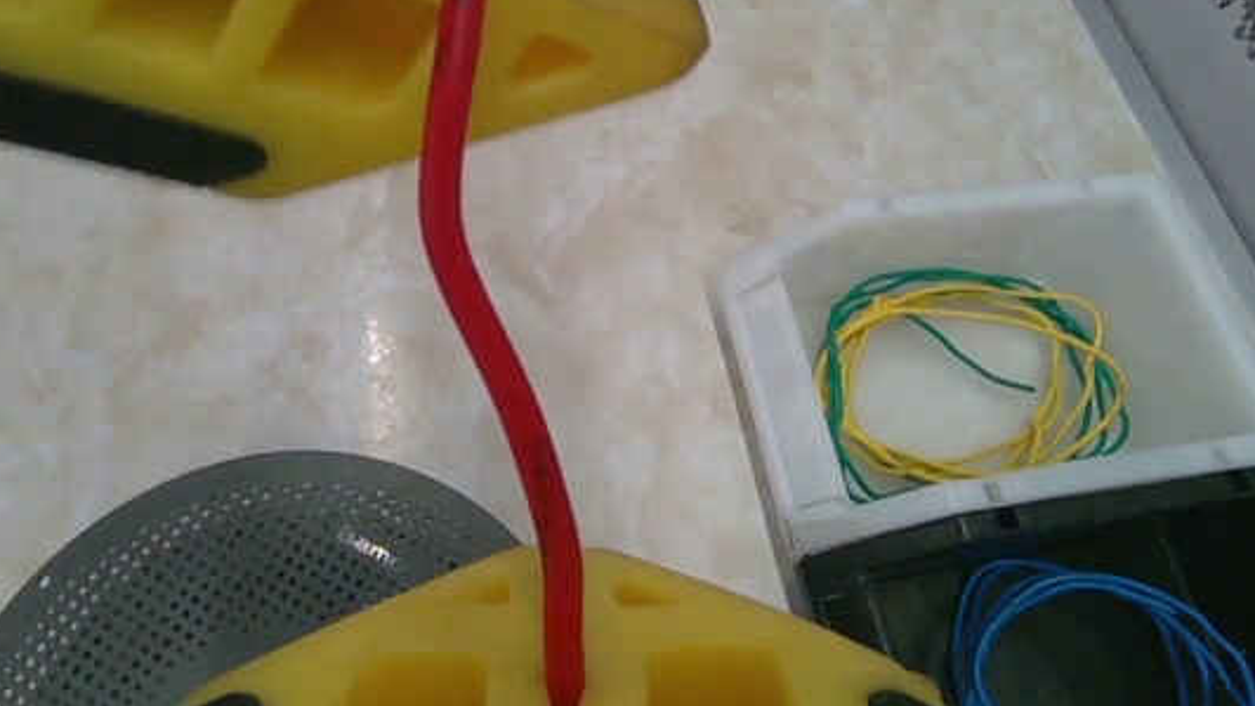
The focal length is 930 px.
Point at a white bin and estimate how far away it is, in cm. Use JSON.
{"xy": [1116, 242], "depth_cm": 38.9}
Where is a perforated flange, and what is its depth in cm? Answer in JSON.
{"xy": [246, 553], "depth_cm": 29.3}
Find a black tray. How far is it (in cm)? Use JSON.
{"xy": [1083, 690], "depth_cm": 35.4}
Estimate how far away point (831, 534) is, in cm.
33.6
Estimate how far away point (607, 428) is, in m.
0.39
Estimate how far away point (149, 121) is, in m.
0.07
